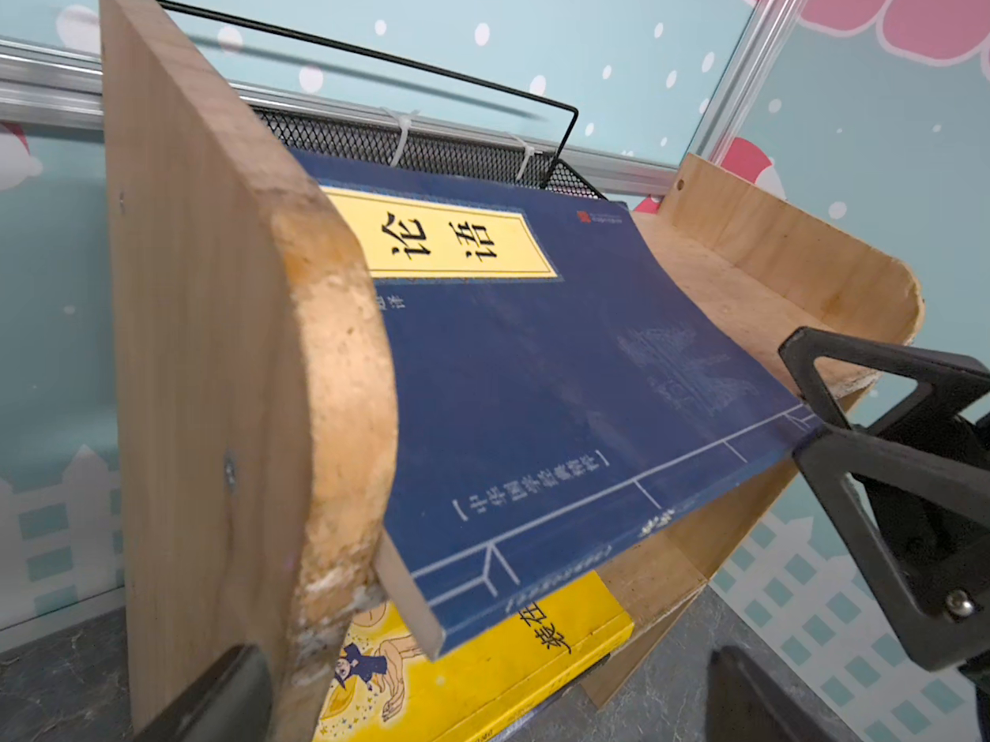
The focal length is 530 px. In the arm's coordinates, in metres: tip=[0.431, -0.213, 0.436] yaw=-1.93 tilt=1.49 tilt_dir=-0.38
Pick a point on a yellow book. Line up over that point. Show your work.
Yellow book: at (408, 713)
Going straight down, the gripper lands at: (479, 682)
Gap right in the picture ≈ 0.015 m (measured in the arm's xy plane; from this camera angle, the point appears left of the landing spot)
Gap up in the picture ≈ 0.074 m (measured in the arm's xy plane; from this camera angle, the point appears below the landing spot)
Picture right, in the arm's axes = (cos(yaw), sin(yaw)) = (cos(-1.93), sin(-1.93)) = (-0.352, -0.936)
Picture up, in the arm's axes = (-sin(yaw), cos(yaw)) = (0.936, -0.352)
Move = gap right × picture right + gap up × picture up = 0.015 × (-0.352, -0.936) + 0.074 × (0.936, -0.352) = (0.064, -0.040) m
Target = tip + move = (0.431, -0.213) + (0.064, -0.040) = (0.495, -0.253) m
Distance to move = √(0.064² + (-0.040)²) = 0.075 m
Lined up already (within 0.02 m)? 0.075 ≥ 0.02, so no
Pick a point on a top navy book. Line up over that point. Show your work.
Top navy book: at (587, 414)
Going straight down, the gripper lands at: (479, 682)
Gap right in the picture ≈ 0.027 m
Gap up in the picture ≈ 0.068 m
Picture right, in the arm's axes = (cos(yaw), sin(yaw)) = (cos(-1.93), sin(-1.93)) = (-0.352, -0.936)
Picture up, in the arm's axes = (-sin(yaw), cos(yaw)) = (0.936, -0.352)
Move = gap right × picture right + gap up × picture up = 0.027 × (-0.352, -0.936) + 0.068 × (0.936, -0.352) = (0.054, -0.049) m
Target = tip + move = (0.431, -0.213) + (0.054, -0.049) = (0.485, -0.262) m
Distance to move = √(0.054² + (-0.049)²) = 0.073 m
Lined up already (within 0.02 m)? 0.073 ≥ 0.02, so no
